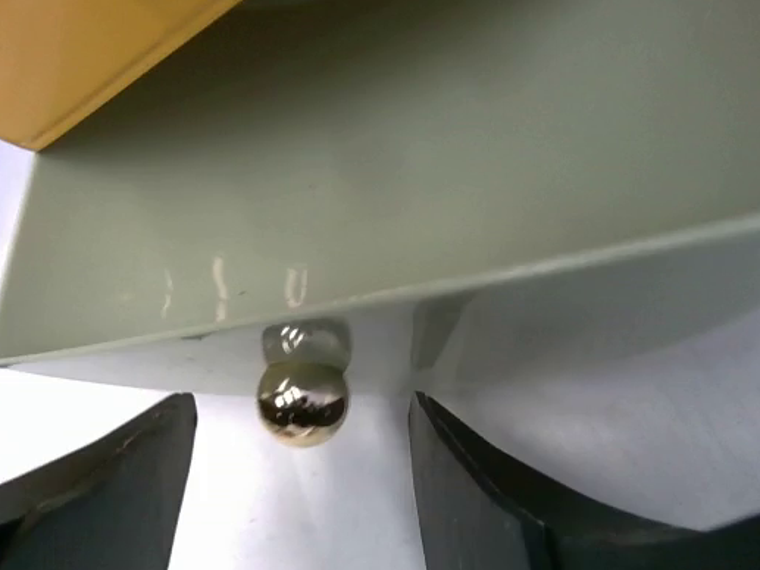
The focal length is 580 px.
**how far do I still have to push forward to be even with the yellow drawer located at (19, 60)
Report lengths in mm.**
Roughly 78 millimeters ahead of the tips.

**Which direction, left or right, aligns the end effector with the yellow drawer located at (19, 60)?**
Left for the yellow drawer located at (19, 60).

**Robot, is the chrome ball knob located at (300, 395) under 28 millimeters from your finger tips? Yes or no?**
Yes.

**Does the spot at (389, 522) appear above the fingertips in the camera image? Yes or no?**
No.

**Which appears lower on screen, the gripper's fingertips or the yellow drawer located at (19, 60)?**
The gripper's fingertips are lower in the picture.

